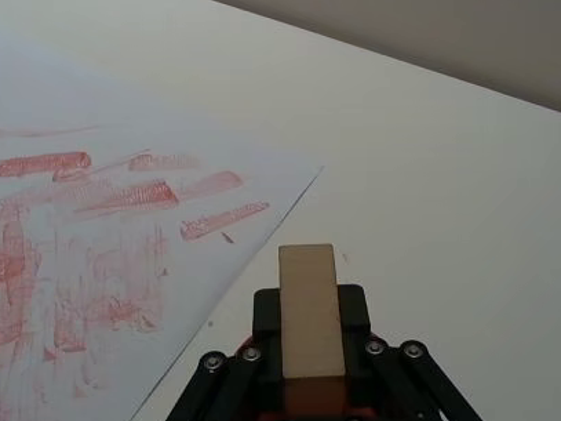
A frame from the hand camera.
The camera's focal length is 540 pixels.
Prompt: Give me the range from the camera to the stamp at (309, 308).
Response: 155 millimetres from the camera.

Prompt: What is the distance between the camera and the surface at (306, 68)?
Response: Estimated at 322 millimetres.

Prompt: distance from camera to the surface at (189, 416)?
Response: 129 millimetres, roughly.

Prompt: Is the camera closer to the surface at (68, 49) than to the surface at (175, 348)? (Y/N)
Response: N

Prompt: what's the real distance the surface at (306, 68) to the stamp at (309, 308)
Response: Roughly 202 millimetres.

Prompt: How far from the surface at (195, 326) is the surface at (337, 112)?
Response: Straight line: 147 millimetres.

